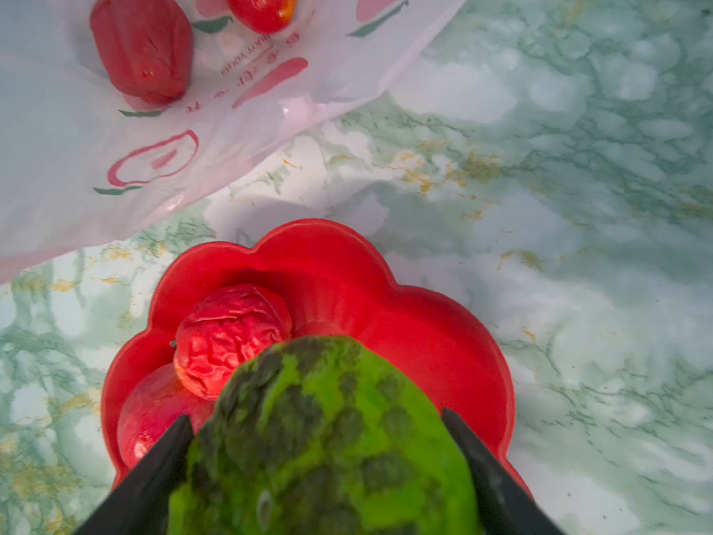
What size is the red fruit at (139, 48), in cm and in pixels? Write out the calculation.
Physical size ≈ 8.0 cm
Edge pixels: (112, 83), (176, 3)
Size in pixels = √((176 − 112)² + (83 − 3)²) = 102 px
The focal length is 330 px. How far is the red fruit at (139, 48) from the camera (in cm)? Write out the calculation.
Distance from the camera = focal length × physical size / size in pixels = 330 × 8.0 / 102 = 25.9 cm
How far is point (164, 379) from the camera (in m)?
0.20
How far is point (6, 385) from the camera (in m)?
0.32
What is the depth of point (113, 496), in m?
0.06
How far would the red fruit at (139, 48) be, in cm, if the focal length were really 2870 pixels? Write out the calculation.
Distance from the camera = focal length × physical size / size in pixels = 2870 × 8.0 / 102 = 225.1 cm
